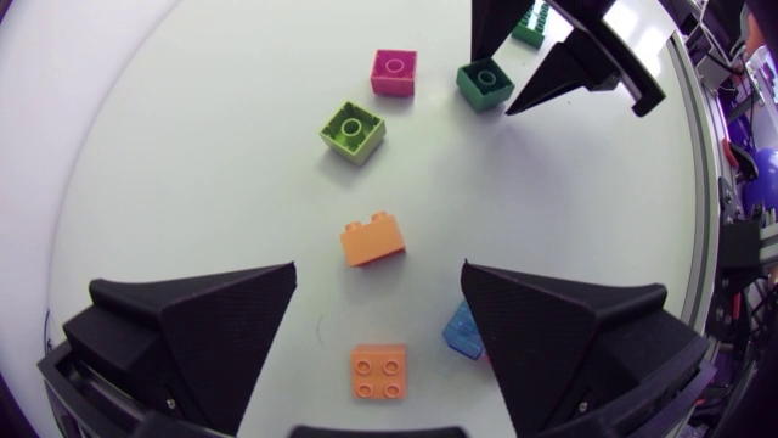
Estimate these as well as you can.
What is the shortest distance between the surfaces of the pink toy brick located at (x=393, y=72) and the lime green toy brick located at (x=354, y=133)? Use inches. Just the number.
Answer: 0.8
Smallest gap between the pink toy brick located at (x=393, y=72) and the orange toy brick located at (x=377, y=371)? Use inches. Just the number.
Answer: 6.6
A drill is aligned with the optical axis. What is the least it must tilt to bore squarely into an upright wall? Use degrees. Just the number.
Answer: 78
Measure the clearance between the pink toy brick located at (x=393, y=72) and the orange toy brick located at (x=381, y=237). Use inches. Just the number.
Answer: 3.7
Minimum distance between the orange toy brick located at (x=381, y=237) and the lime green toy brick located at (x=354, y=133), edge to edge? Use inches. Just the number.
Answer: 1.6
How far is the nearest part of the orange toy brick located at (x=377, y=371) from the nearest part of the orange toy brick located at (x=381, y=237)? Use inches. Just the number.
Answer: 1.9
